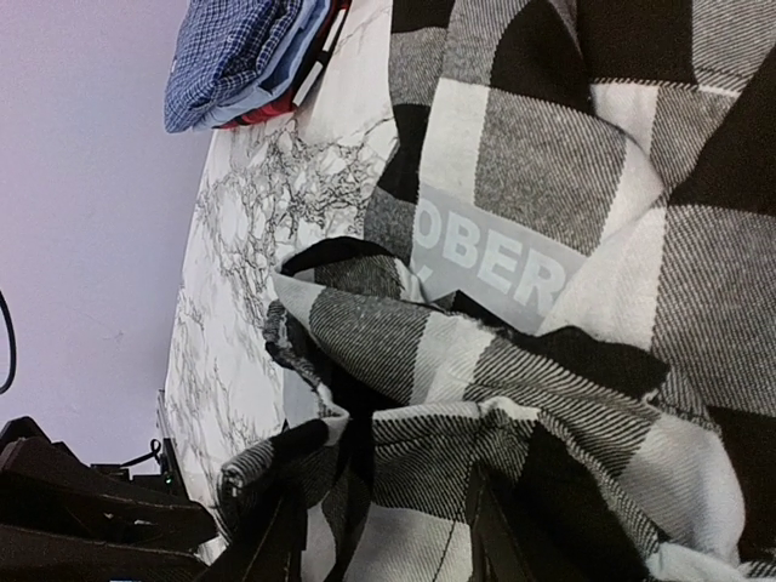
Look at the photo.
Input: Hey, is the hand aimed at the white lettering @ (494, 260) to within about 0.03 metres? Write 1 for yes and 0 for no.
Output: 0
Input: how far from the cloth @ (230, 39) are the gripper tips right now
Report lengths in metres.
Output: Roughly 0.267 metres.
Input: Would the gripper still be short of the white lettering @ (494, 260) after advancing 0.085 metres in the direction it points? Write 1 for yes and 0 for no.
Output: 0
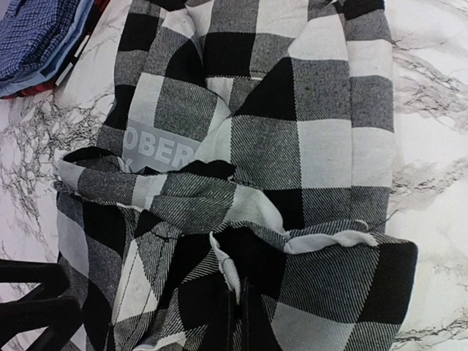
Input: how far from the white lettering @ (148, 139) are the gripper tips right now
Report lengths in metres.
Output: Roughly 0.116 metres.
